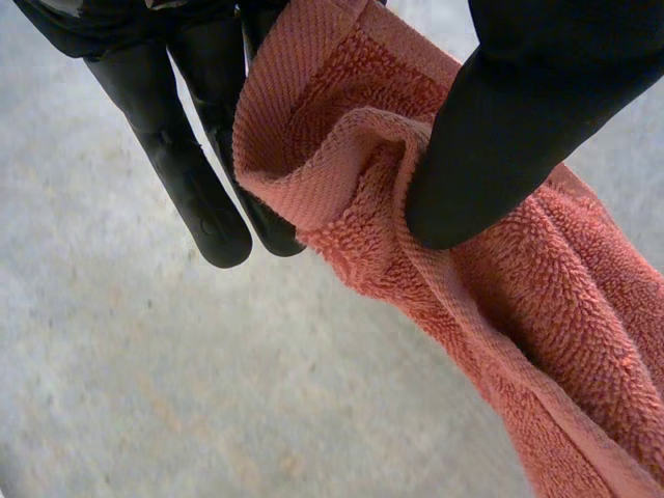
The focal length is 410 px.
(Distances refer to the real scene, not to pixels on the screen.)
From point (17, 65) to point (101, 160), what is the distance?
0.317 meters

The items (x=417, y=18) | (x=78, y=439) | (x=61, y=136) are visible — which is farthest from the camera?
(x=417, y=18)

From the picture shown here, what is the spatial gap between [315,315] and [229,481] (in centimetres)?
27.2

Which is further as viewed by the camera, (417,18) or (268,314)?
(417,18)

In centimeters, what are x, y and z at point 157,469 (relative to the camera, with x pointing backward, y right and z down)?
(-58.3, -25.4, 31.4)

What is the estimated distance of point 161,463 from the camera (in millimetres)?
586

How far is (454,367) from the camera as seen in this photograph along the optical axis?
65.5 cm

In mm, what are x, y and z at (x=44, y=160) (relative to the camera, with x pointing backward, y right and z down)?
(-765, -548, -175)

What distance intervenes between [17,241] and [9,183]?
12.5cm

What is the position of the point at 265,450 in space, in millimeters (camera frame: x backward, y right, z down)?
(-598, -100, 293)

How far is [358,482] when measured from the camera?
23.14 inches

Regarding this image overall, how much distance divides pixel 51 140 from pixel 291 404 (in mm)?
678

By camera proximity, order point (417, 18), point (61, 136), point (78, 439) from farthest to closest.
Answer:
point (417, 18), point (61, 136), point (78, 439)

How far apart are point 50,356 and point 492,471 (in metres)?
0.702

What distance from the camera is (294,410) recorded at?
2.035ft

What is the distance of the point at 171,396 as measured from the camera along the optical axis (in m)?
0.620

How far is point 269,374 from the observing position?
0.639m

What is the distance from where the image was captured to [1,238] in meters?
0.704

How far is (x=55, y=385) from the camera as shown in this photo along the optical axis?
2.029 ft

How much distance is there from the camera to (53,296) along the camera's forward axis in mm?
670

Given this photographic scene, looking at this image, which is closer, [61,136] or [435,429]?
[435,429]

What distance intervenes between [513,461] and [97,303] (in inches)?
27.68

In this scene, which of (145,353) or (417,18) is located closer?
(145,353)
